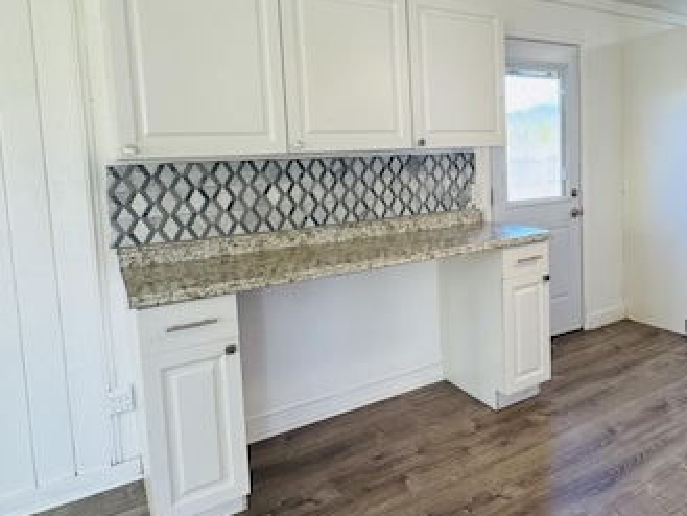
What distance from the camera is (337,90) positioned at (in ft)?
7.64

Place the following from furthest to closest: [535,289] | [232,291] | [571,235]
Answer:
[571,235] > [535,289] > [232,291]

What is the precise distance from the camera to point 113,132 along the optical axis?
213 cm

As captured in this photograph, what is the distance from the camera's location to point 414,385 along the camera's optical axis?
10.3 feet

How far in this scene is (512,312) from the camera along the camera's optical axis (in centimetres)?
261

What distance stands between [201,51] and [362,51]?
0.66 meters

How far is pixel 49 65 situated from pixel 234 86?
71 centimetres

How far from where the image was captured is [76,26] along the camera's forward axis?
2.32 meters

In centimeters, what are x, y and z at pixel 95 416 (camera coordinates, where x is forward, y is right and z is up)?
(261, -97, -63)

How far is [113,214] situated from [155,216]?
0.49 ft

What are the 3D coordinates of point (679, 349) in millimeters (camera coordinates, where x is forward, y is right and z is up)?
(3148, 2181, -610)

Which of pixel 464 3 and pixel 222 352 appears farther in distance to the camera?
pixel 464 3

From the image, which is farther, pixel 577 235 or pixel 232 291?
pixel 577 235

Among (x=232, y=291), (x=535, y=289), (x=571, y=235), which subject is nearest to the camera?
(x=232, y=291)

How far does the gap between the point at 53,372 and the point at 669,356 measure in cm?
321

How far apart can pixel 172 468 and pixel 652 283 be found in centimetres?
319

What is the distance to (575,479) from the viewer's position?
2.13 m

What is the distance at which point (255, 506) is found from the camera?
92.4 inches

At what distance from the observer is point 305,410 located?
2.92m

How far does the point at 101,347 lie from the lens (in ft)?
8.42

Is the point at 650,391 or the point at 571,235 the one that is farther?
the point at 571,235

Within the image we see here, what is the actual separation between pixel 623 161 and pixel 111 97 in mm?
3281

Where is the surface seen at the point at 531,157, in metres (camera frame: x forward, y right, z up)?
(3.29, 1.25, 0.66)
